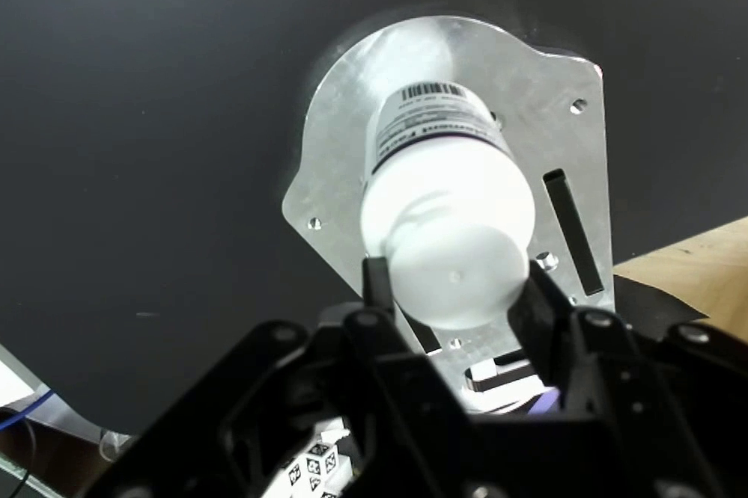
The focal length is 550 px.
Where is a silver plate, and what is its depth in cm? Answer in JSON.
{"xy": [439, 48], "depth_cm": 28.0}
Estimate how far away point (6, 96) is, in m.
0.31
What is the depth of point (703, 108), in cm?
30.7
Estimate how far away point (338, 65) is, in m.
0.29
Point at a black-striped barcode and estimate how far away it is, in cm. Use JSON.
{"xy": [420, 89], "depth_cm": 21.5}
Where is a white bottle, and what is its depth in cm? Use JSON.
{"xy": [446, 201], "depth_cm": 15.8}
